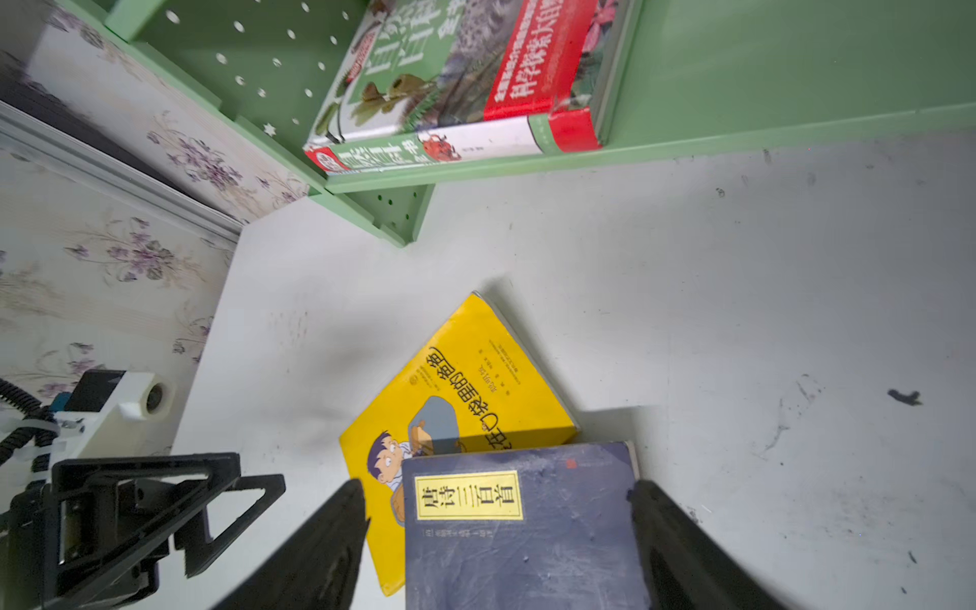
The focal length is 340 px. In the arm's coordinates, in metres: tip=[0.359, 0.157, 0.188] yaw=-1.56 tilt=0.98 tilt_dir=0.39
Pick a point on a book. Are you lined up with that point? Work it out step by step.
Book: at (520, 530)
Where the gripper would land if lowered straight down: (610, 482)
Offset right in the image ≈ -0.065 m
Offset up in the image ≈ -0.030 m
Image right, in the arm's axes = (cos(yaw), sin(yaw)) = (cos(-1.56), sin(-1.56)) = (0.011, -1.000)
Image up, in the arm's axes = (-sin(yaw), cos(yaw)) = (1.000, 0.011)
Move = offset right × image right + offset up × image up = -0.065 × (0.011, -1.000) + (-0.030) × (1.000, 0.011) = (-0.031, 0.065) m
Target = tip + move = (0.359, 0.157) + (-0.031, 0.065) = (0.328, 0.222) m
Distance to move = √((-0.031)² + 0.065²) = 0.072 m
Lined up (within 0.02 m)? 0.072 ≥ 0.02, so no
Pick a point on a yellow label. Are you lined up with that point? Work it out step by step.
Yellow label: at (479, 496)
Where the gripper would land if lowered straight down: (610, 482)
Offset right in the image ≈ -0.097 m
Offset up in the image ≈ -0.012 m
Image right, in the arm's axes = (cos(yaw), sin(yaw)) = (cos(-1.56), sin(-1.56)) = (0.011, -1.000)
Image up, in the arm's axes = (-sin(yaw), cos(yaw)) = (1.000, 0.011)
Move = offset right × image right + offset up × image up = -0.097 × (0.011, -1.000) + (-0.012) × (1.000, 0.011) = (-0.013, 0.097) m
Target = tip + move = (0.359, 0.157) + (-0.013, 0.097) = (0.346, 0.254) m
Distance to move = √((-0.013)² + 0.097²) = 0.098 m
Lined up (within 0.02 m)? 0.098 ≥ 0.02, so no
